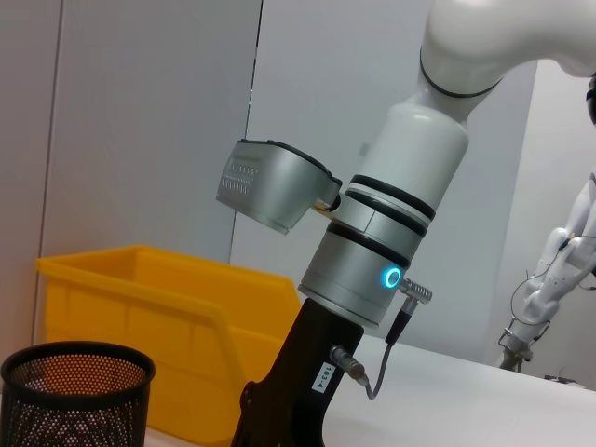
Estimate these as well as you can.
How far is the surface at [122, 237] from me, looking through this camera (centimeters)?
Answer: Around 63 centimeters.
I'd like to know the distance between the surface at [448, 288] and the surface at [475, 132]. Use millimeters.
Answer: Around 220 millimeters.
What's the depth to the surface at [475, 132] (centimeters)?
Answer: Around 78 centimeters.
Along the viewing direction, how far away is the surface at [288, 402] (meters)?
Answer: Around 0.35 meters.
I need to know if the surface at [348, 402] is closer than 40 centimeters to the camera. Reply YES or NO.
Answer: NO.
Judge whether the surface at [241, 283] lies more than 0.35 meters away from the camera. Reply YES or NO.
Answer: YES.
